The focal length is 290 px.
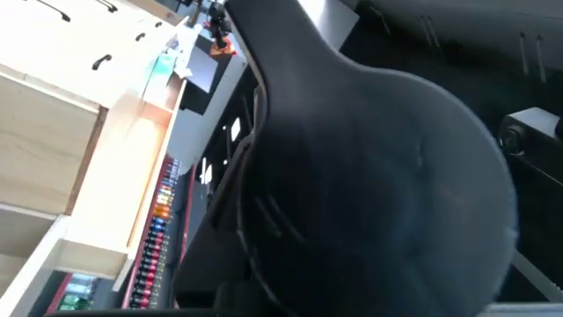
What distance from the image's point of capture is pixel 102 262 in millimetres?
833

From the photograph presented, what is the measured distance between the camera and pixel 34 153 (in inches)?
24.84

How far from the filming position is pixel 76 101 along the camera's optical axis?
1.956ft

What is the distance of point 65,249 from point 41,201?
0.581ft

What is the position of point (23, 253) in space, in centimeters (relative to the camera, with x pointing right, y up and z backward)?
(-66.4, -25.2, -73.2)

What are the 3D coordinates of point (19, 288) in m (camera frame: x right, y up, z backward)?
(-0.469, -0.239, -0.510)

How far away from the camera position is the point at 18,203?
2.220ft

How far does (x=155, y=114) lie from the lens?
5.036ft

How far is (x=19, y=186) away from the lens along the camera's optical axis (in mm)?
660

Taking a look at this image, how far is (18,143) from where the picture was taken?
2.013 feet

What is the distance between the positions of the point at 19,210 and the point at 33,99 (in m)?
0.292

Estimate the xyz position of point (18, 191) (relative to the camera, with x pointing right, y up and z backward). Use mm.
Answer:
(-613, -83, -665)

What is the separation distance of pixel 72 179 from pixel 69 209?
0.094 metres

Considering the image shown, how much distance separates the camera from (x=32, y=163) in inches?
25.23

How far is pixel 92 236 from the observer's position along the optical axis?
0.789 m

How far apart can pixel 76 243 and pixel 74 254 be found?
0.140 ft

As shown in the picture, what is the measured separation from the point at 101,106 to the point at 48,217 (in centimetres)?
33.2
